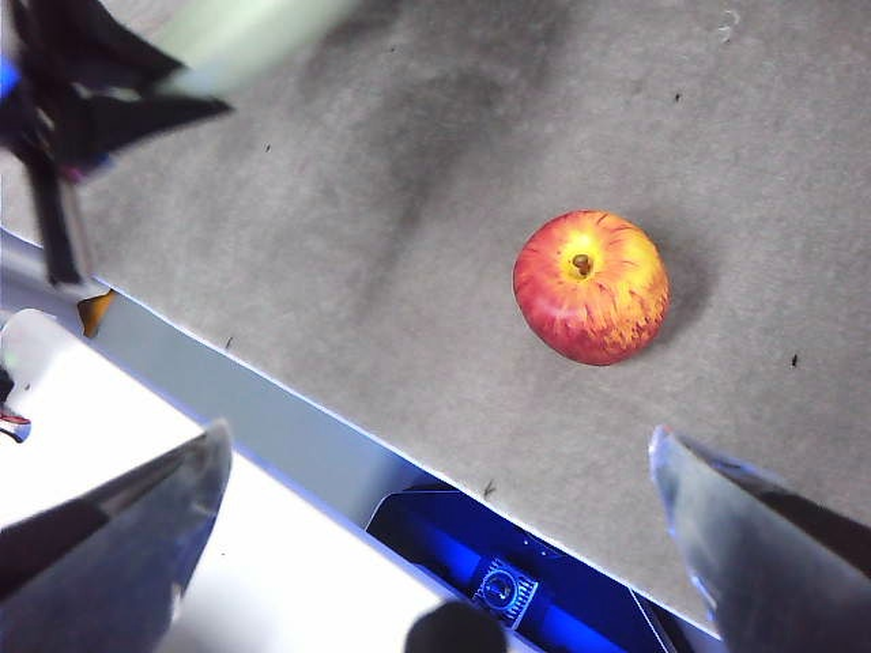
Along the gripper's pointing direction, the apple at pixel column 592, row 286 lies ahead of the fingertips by 14.4 centimeters.
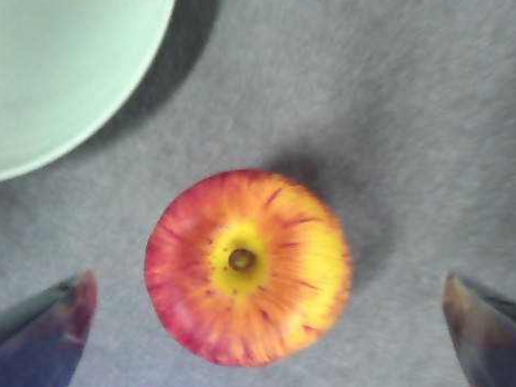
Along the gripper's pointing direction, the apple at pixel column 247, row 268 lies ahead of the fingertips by 2.8 centimeters.
